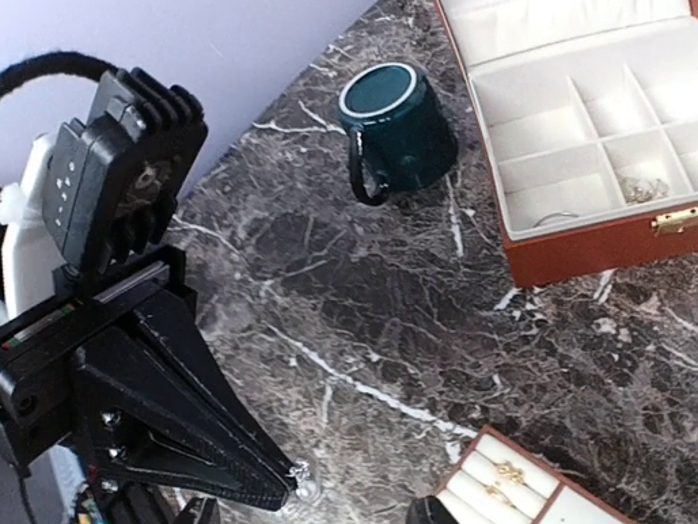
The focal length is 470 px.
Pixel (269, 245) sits 456 mm from the camera.
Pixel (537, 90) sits 364 mm from the camera.
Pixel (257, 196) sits 507 mm from the camera.
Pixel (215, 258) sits 484 mm from the camera.
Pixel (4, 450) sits 123 mm from the camera.
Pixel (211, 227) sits 515 mm from the camera.
